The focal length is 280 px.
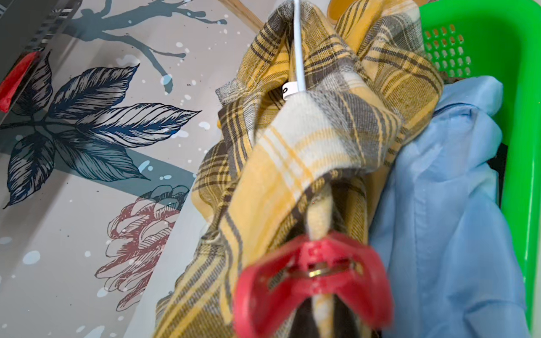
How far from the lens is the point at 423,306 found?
5.39 inches

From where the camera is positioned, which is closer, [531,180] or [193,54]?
[531,180]

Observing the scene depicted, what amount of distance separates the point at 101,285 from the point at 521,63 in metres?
0.788

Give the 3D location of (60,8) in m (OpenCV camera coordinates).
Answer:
(-0.308, -0.227, 0.456)

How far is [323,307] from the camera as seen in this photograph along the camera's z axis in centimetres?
7.6

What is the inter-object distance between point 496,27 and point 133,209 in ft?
2.367

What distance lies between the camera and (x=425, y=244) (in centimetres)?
14.0

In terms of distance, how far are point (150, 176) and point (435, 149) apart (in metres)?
0.665

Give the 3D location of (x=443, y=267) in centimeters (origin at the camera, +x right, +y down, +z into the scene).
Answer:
(8.7, 4.6, 13.6)

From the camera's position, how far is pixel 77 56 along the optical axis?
618mm

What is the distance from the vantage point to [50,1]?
443 mm

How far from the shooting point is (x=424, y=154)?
15.7 cm

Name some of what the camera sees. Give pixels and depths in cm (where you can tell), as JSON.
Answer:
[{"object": "white wire hanger", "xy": [296, 0]}, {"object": "green perforated plastic basket", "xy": [526, 107], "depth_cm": 13.9}, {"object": "plain light blue shirt", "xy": [451, 216], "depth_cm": 13.9}]

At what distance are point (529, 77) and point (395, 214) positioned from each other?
11.3 cm

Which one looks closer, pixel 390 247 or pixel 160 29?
pixel 390 247

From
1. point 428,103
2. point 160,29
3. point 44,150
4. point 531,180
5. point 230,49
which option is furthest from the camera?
point 230,49

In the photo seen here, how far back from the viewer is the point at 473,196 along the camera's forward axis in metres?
0.139

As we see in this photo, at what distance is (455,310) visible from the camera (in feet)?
0.419
